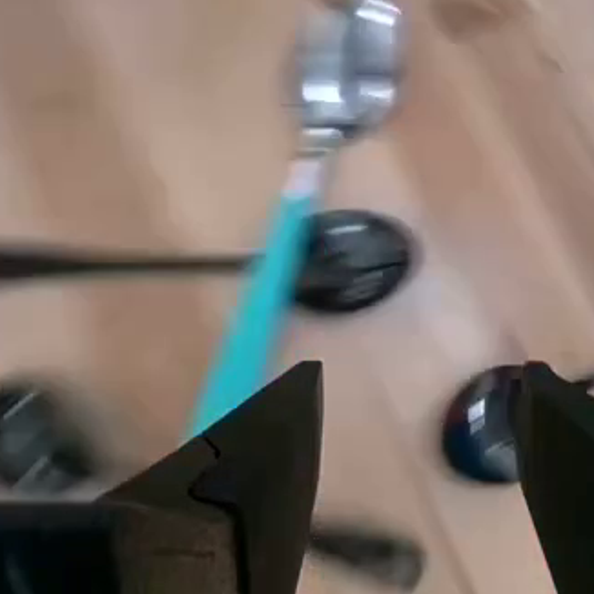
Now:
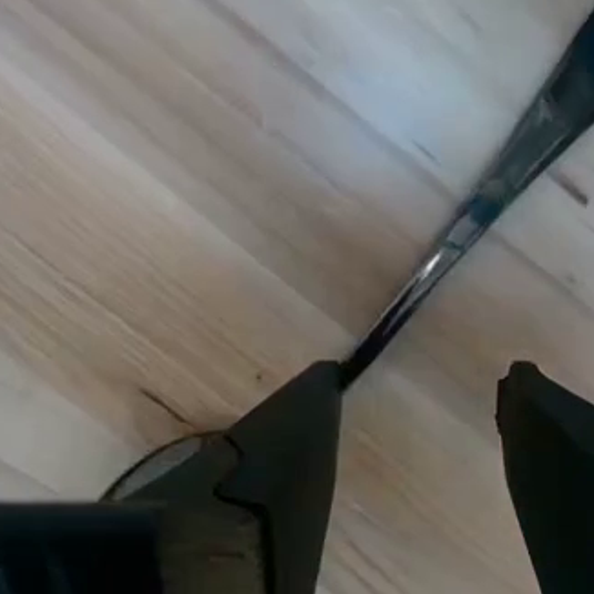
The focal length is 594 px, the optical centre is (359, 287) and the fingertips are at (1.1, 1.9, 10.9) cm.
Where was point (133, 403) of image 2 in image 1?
[501, 339]
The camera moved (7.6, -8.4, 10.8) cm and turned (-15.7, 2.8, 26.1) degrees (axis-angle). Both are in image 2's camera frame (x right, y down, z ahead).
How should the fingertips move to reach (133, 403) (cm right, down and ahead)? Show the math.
Match in image 1: (501, 339)
Lens distortion: small
With the camera's turn undone = (501, 339) rotated by (15.7, -2.8, -26.1) degrees = (446, 118)
Disparity in x = 446 − 133 = 313 px
Pixels from centre = 446 − 359 = 87 px
Depth = (focal length × move right − pixels from centre × move ahead) ÷ disparity = (594 × 7.6 − 87 × 10.8) ÷ 313 = (4514.4 − 939.6) ÷ 313 = 3574.8 ÷ 313 = 11.4 cm
Right of the camera = (x − centre x) × depth ÷ focal length = (133 − 359) × 11.4 ÷ 594 = -4.3 cm
Down from the camera = (y − centre y) × depth ÷ focal length = (403 − 287) × 11.4 ÷ 594 = 2.2 cm
From the fingertips = (right, down, depth) − fingertips = (-4.3, 2.2, 11.4) − (1.1, 1.9, 10.9) = (-5.4, 0.3, 0.5) cm
Would the fingertips close on that exact spot? no
